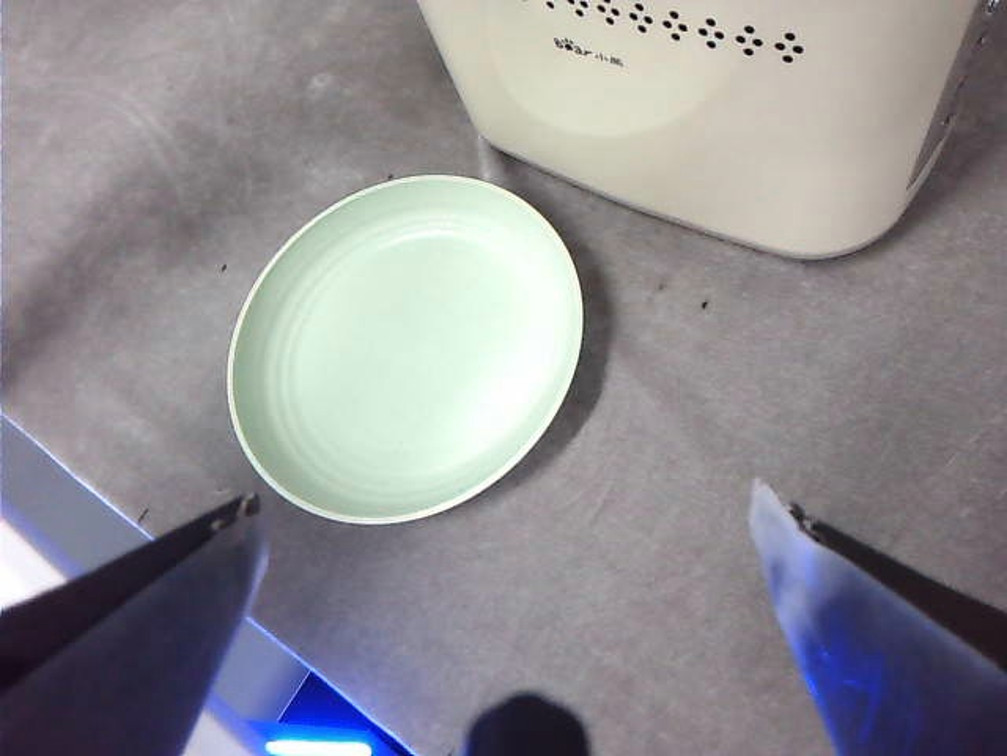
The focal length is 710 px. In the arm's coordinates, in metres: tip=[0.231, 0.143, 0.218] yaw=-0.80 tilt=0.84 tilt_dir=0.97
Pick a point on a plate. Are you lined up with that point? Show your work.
Plate: pixel (405, 347)
Where the gripper would land if lowered straight down: (613, 634)
Offset right in the image ≈ -0.105 m
Offset up in the image ≈ 0.150 m
Image right, in the arm's axes = (cos(yaw), sin(yaw)) = (cos(-0.80), sin(-0.80)) = (0.697, -0.717)
Image up, in the arm's axes = (-sin(yaw), cos(yaw)) = (0.717, 0.697)
Move = offset right · image right + offset up · image up = -0.105 · (0.697, -0.717) + 0.150 · (0.717, 0.697) = (0.034, 0.180) m
New position = tip + move = (0.231, 0.143) + (0.034, 0.180) = (0.265, 0.323) m
Distance to move = √(0.034² + 0.180²) = 0.183 m
Lined up (within 0.02 m)? 0.183 ≥ 0.02, so no
